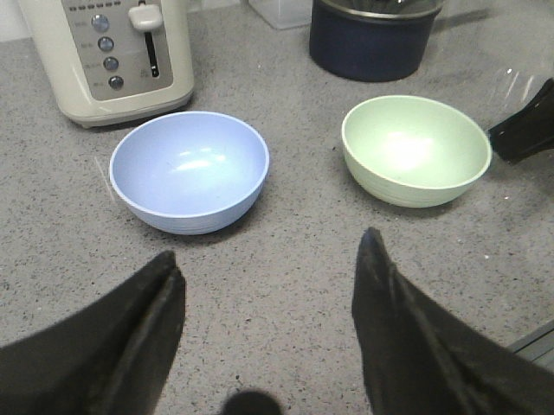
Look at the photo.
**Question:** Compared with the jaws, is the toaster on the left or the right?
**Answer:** left

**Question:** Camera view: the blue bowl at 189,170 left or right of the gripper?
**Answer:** left

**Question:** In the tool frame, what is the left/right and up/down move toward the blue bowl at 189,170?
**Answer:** left by 3.2 inches, down by 2.2 inches

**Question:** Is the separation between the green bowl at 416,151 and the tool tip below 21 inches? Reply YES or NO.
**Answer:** YES

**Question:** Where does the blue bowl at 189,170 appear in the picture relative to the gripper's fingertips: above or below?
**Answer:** above

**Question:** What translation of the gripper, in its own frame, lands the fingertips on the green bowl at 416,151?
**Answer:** right by 6.0 inches, down by 1.9 inches, forward by 13.4 inches

